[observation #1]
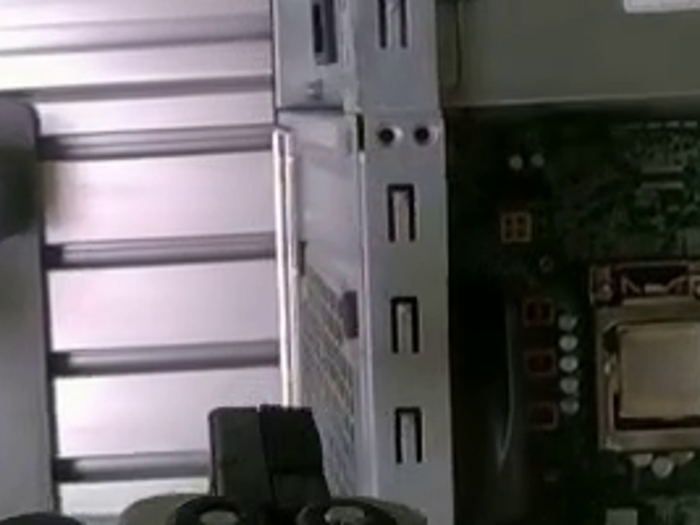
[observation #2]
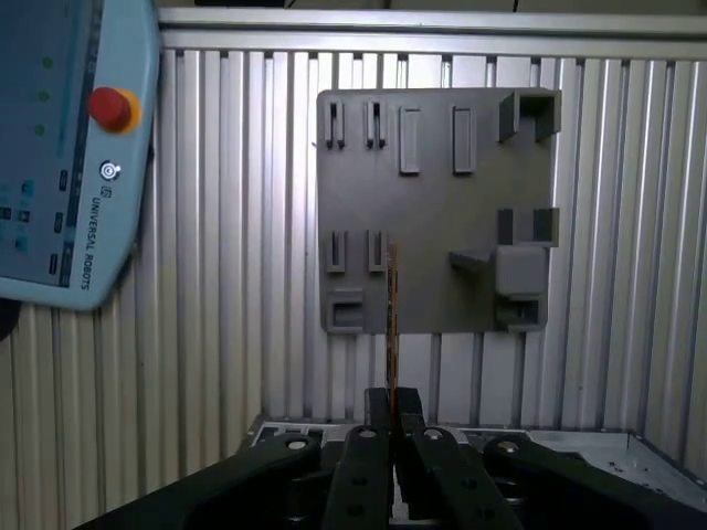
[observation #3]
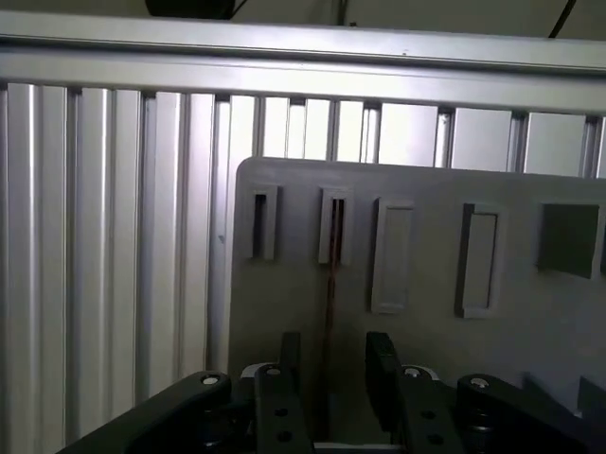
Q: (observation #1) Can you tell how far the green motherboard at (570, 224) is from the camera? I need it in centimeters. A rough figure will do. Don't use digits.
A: Thirty-eight centimetres
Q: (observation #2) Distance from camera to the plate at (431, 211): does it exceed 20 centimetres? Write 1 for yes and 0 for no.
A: 1
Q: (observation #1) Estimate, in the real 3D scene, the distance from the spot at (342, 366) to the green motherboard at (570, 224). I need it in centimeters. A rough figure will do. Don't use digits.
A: Sixteen centimetres
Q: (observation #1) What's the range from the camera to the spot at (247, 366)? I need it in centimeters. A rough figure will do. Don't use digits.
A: Thirty-eight centimetres
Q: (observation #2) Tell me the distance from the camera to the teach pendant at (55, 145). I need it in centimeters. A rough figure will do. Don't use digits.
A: Thirty-six centimetres
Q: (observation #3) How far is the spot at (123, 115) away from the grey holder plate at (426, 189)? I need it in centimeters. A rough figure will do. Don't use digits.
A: Sixteen centimetres
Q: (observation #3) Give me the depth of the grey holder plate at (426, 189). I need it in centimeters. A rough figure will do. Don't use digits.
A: Nineteen centimetres
